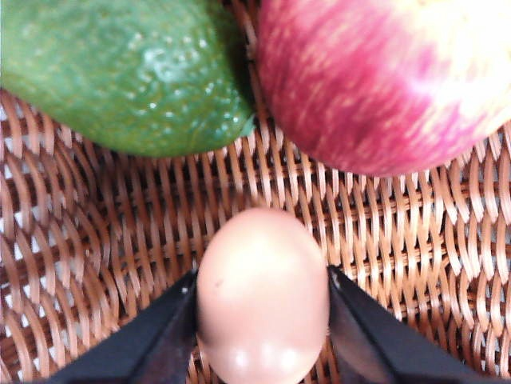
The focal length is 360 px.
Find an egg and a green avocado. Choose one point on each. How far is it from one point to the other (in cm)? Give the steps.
Egg: at (263, 307), depth: about 9.8 cm
Green avocado: at (146, 76), depth: about 8.4 cm
Offset across the image: about 6.4 cm
Depth offset = 9.8 - 8.4 = 1.4 cm
Straight-line distance = sqrt(offset across the image^2 + depth offset^2) = sqrt(6.4^2 + 1.4^2) = 6.6 cm
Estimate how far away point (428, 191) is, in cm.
14.1
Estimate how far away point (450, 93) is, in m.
0.067
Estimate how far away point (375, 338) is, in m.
0.082
